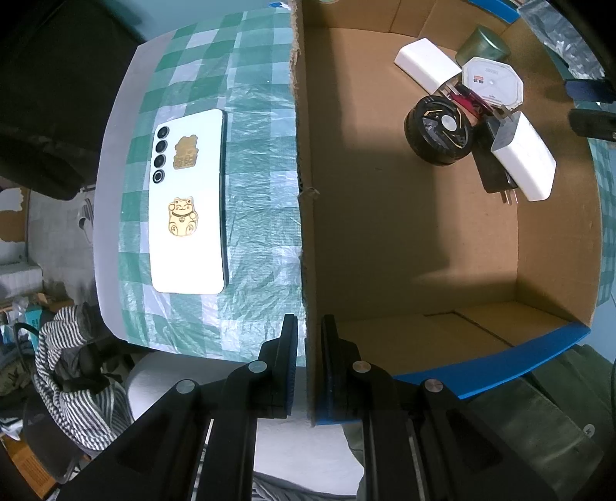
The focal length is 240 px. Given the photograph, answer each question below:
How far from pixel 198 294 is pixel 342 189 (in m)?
0.15

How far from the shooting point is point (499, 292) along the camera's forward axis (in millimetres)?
177

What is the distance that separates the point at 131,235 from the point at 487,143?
33.5 cm

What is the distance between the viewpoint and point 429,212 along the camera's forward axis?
0.17 m

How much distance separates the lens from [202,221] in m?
0.17

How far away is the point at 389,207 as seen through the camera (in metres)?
0.17

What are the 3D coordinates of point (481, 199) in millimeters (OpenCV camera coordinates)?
(162, -56, 170)

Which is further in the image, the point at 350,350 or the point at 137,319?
the point at 137,319

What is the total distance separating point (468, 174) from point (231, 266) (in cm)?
22.3

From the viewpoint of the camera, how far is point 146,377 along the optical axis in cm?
36.4

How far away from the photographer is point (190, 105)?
0.556 ft

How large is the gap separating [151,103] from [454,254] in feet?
1.09

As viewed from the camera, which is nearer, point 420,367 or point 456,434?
point 456,434

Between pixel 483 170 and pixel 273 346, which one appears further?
pixel 483 170

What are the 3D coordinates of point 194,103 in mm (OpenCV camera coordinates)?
(-106, -147, 169)

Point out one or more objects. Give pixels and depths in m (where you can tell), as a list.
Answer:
- open cardboard box (558,239)
- white phone (189,208): 0.174 m
- dark adapter (491,170): 0.149 m

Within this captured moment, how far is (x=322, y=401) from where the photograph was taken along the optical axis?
0.277 ft

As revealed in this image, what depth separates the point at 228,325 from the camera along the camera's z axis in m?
0.19
